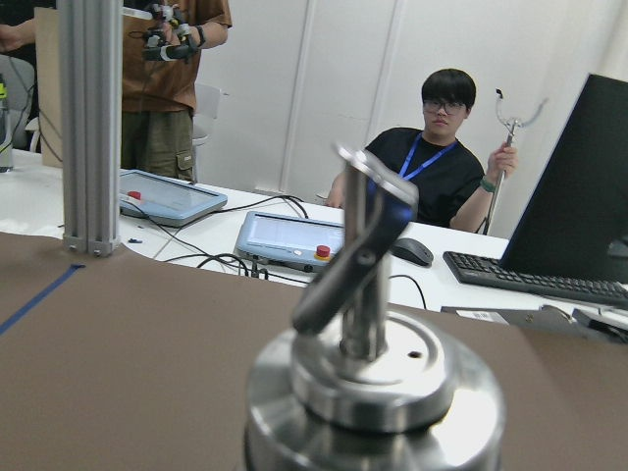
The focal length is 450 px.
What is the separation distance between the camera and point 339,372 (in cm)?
17.6

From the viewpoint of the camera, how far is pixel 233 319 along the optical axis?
21.32 inches

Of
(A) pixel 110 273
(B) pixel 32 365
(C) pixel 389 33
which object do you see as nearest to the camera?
(B) pixel 32 365

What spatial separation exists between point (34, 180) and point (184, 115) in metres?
0.654

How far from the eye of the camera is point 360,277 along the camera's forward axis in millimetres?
171

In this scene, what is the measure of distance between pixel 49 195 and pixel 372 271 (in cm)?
107.6

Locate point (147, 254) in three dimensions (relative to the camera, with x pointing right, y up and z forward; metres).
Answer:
(-0.318, -0.039, 0.863)

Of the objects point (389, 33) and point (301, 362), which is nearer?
point (301, 362)

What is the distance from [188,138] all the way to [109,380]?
1403 mm

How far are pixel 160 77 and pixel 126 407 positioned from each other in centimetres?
138.8

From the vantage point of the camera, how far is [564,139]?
644mm

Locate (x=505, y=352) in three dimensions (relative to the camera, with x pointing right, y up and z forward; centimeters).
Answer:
(24.4, -15.2, 58.1)

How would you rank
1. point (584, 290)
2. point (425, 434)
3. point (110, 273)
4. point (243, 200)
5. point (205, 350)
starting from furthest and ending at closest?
point (243, 200), point (584, 290), point (110, 273), point (205, 350), point (425, 434)

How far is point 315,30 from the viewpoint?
229.2cm

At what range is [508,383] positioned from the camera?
523mm

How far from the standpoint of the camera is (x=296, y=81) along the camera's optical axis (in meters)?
2.380

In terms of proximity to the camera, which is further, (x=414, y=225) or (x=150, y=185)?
(x=414, y=225)

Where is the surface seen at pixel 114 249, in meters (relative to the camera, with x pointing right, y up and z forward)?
(-0.272, -0.021, 0.615)

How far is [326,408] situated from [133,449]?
26.0 cm

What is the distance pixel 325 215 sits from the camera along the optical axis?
1213 millimetres

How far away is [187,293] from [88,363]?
15.8 cm

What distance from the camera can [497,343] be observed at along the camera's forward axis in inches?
23.51

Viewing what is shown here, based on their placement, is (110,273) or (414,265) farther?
(414,265)
